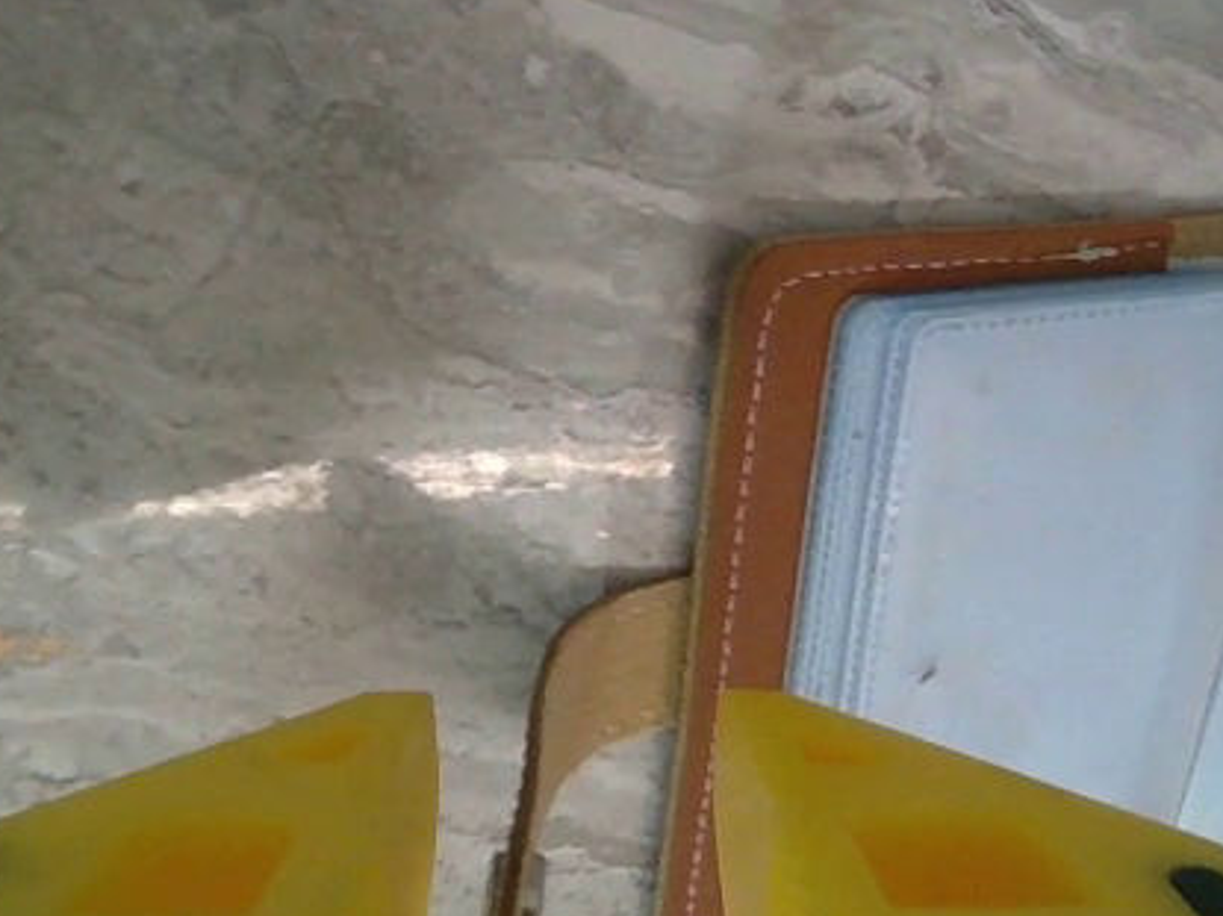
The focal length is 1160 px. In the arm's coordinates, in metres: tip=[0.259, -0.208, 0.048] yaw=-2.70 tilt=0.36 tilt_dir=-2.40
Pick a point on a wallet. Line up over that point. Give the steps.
Wallet: at (1106, 508)
Going straight down, the gripper lands at: (463, 540)
Offset right in the picture: about 0.077 m
Offset up in the picture: about -0.005 m, ignoring height (the point only appears above the landing spot because of the viewpoint)
Picture right, in the arm's axes = (cos(yaw), sin(yaw)) = (cos(-2.70), sin(-2.70)) = (-0.904, -0.427)
Picture up, in the arm's axes = (-sin(yaw), cos(yaw)) = (0.427, -0.904)
Move = offset right * picture right + offset up * picture up = 0.077 * (-0.904, -0.427) + (-0.005) * (0.427, -0.904) = (-0.072, -0.028) m
Goal = tip + move = (0.259, -0.208) + (-0.072, -0.028) = (0.187, -0.236) m
Length of the move = sqrt((-0.072)^2 + (-0.028)^2) = 0.077 m
Lined up before the move (within 0.02 m)? 0.077 >= 0.02, so no
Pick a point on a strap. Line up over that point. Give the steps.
Strap: at (614, 658)
Going straight down, the gripper lands at: (463, 540)
Offset right in the picture: about 0.017 m
Offset up in the picture: about -0.018 m
Picture right, in the arm's axes = (cos(yaw), sin(yaw)) = (cos(-2.70), sin(-2.70)) = (-0.904, -0.427)
Picture up, in the arm's axes = (-sin(yaw), cos(yaw)) = (0.427, -0.904)
Move = offset right * picture right + offset up * picture up = 0.017 * (-0.904, -0.427) + (-0.018) * (0.427, -0.904) = (-0.023, 0.009) m
Goal = tip + move = (0.259, -0.208) + (-0.023, 0.009) = (0.236, -0.199) m
Length of the move = sqrt((-0.023)^2 + 0.009^2) = 0.025 m
Lined up before the move (within 0.02 m)? 0.025 >= 0.02, so no
